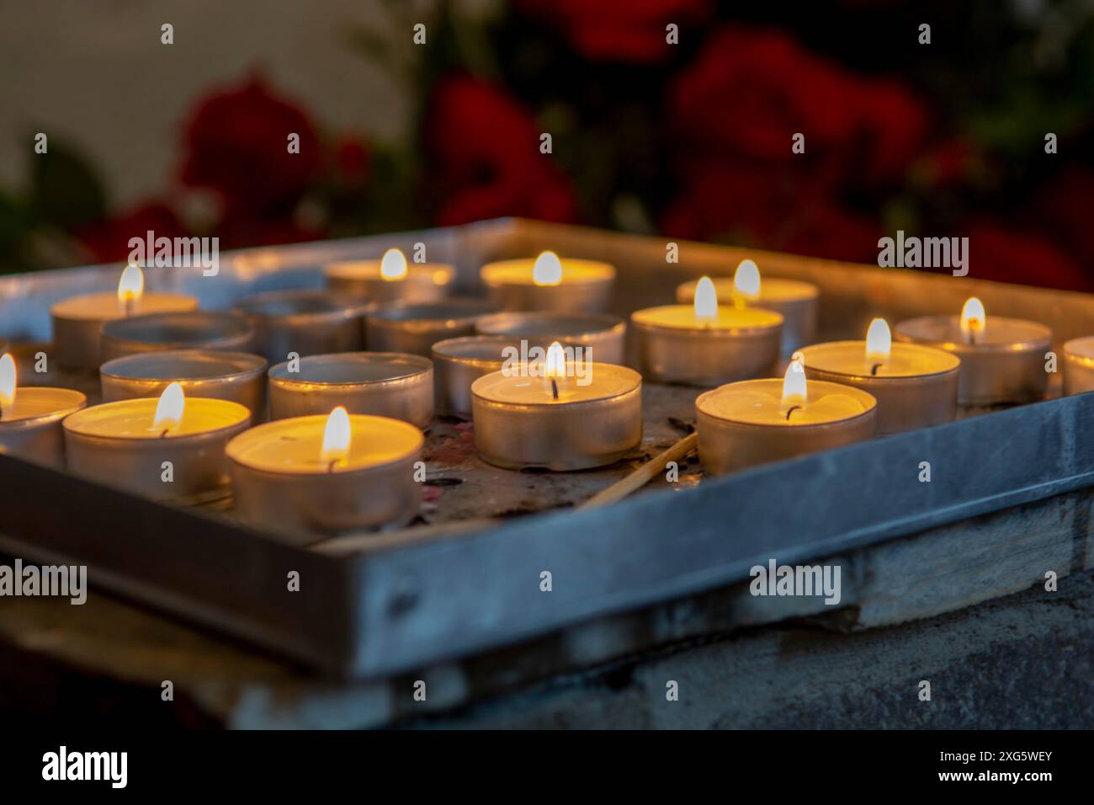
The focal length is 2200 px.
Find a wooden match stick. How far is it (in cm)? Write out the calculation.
Position in the image: (642, 473)
Endpoints: (579, 509), (698, 437)
Size in the image = sqrt((698 - 579)^2 + (509 - 437)^2) = 139 px
Physical size: about 3.1 cm
Depth = focal length * physical size / size in the image = 2200 * 3.1 / 139 = 49.1 cm
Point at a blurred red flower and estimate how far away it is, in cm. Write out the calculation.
Position in the image: (489, 157)
Endpoints: (432, 93), (550, 221)
Size in the image = sqrt((550 - 432)^2 + (221 - 93)^2) = 174 px
Physical size: about 6.1 cm
Depth = focal length * physical size / size in the image = 2200 * 6.1 / 174 = 77.1 cm
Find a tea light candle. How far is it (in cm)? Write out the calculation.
Position in the image: (326, 473)
Endpoints: (232, 480), (411, 469)
Size in the image = sqrt((411 - 232)^2 + (480 - 469)^2) = 179 px
Physical size: about 3.7 cm
Depth = focal length * physical size / size in the image = 2200 * 3.7 / 179 = 45.5 cm
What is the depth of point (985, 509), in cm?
48.3
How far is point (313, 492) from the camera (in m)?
0.45
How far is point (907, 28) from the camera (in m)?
0.79
